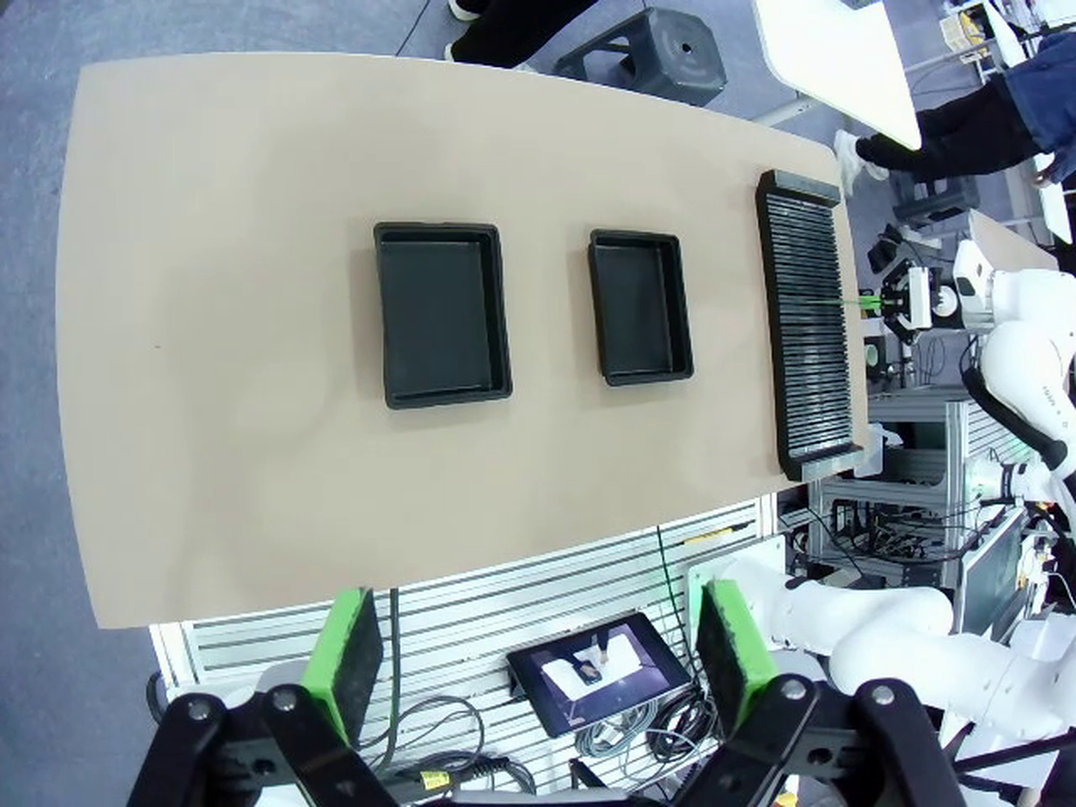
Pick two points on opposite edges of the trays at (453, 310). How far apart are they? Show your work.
Actual size ≈ 13.0 cm
Opposite edges: (383, 316), (503, 306)
Size in pixels = √((503 - 383)² + (316 - 306)²) = 120 px
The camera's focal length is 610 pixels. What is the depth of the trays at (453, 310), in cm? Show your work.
Depth = focal length × actual size / size in pixels = 610 × 13.0 / 120 = 66.1 cm
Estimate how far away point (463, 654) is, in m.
0.808
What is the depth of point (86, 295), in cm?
46.8
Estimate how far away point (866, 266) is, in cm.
251.1
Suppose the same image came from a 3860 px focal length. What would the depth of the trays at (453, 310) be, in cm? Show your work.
Depth = focal length × actual size / size in pixels = 3860 × 13.0 / 120 = 418.2 cm
